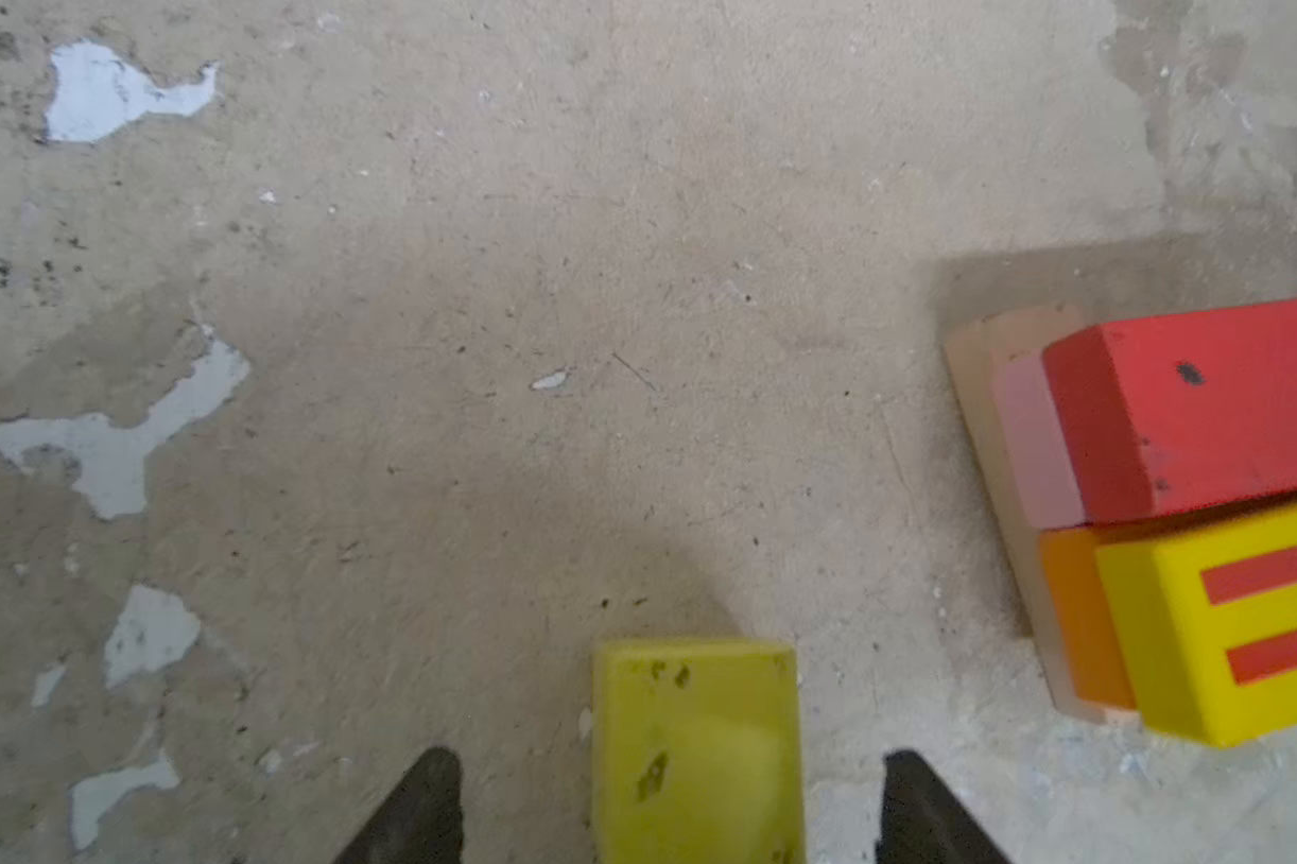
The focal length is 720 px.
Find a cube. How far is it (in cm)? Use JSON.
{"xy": [697, 766], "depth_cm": 10.5}
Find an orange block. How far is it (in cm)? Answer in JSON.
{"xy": [1079, 618], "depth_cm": 12.7}
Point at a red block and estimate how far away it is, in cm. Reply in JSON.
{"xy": [1244, 402], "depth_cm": 11.6}
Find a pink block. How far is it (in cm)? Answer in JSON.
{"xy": [1034, 445], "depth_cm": 13.2}
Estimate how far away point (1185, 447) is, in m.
0.112
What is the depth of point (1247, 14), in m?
0.202
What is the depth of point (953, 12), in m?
0.184
